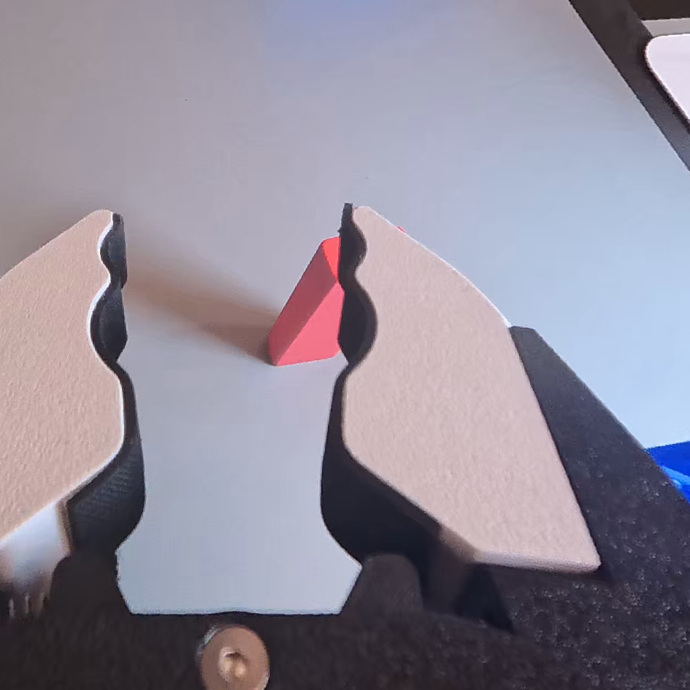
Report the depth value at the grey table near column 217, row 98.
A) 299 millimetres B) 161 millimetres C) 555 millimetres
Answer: A
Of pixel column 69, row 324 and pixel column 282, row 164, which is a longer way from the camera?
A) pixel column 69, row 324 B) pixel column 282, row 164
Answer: B
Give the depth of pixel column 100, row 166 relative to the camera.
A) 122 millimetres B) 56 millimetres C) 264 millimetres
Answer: C
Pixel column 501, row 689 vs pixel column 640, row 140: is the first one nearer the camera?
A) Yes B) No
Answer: A
